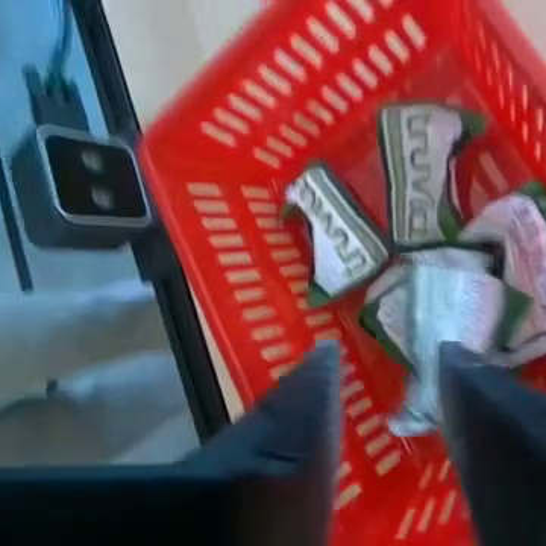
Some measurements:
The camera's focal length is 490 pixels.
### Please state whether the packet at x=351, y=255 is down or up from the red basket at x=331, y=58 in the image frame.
down

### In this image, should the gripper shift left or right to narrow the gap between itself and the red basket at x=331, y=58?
left

